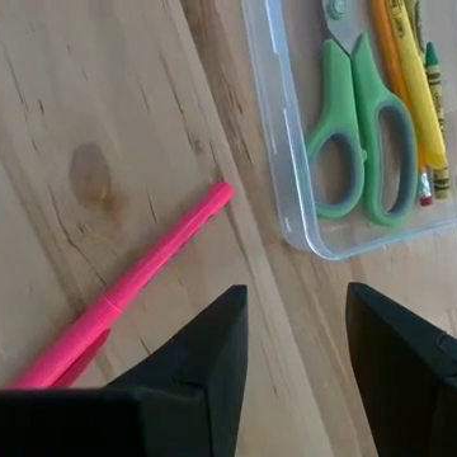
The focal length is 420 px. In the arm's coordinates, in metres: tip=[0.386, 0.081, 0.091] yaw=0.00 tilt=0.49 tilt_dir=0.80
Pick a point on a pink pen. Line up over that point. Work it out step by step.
Pink pen: at (125, 290)
Going straight down, the gripper lands at: (204, 265)
Error right in the image: about -0.037 m
Error up in the image: about -0.009 m
Image right, in the arm's axes = (cos(yaw), sin(yaw)) = (cos(0.00), sin(0.00)) = (1.000, 0.000)
Image up, in the arm's axes = (-sin(yaw), cos(yaw)) = (0.000, 1.000)
Move = error right * image right + error up * image up = -0.037 * (1.000, 0.000) + (-0.009) * (0.000, 1.000) = (-0.037, -0.009) m
New position = tip + move = (0.386, 0.081) + (-0.037, -0.009) = (0.349, 0.072) m
Length of the move = sqrt((-0.037)^2 + (-0.009)^2) = 0.038 m
Lined up before the move (within 0.02 m)? 0.038 >= 0.02, so no
